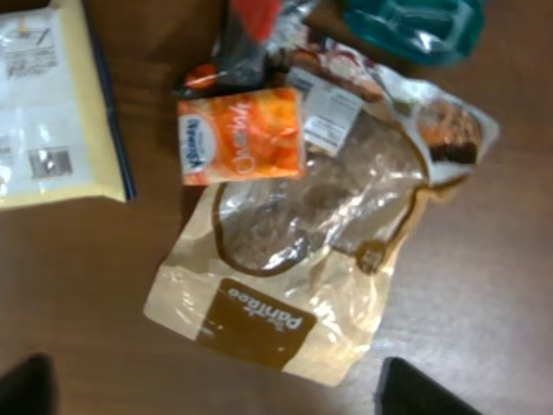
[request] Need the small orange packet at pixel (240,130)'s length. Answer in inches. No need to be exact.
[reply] It's 3 inches long.
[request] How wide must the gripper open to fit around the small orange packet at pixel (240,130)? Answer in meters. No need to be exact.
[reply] 0.05 meters
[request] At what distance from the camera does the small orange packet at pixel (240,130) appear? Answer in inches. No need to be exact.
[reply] I'd estimate 11 inches.
